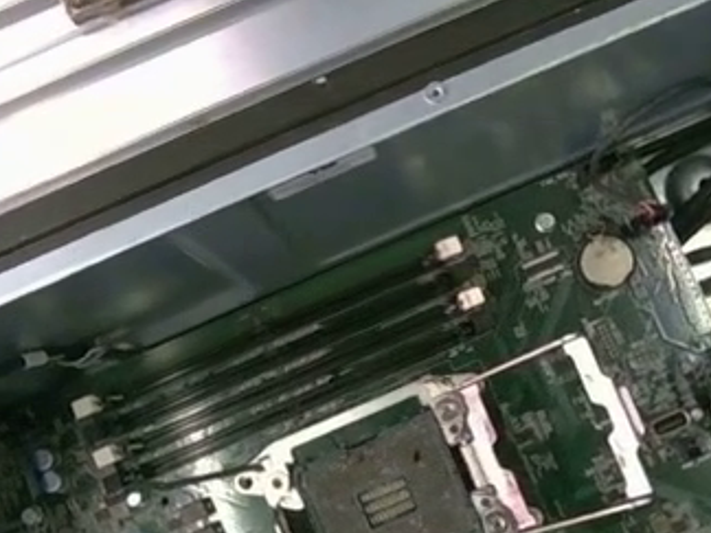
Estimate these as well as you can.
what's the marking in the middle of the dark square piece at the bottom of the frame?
small grid of rectangular slots

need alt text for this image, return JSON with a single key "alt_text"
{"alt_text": "Green circuit board inside a metal chassis, with long dark slots, a round coin cell and an open metal frame beside a dark square piece"}

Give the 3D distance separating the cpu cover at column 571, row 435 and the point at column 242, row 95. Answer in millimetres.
196 mm

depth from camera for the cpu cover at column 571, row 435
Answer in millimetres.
324 mm

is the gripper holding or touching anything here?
No gripper fingers are clearly visible, and nothing appears to be held.

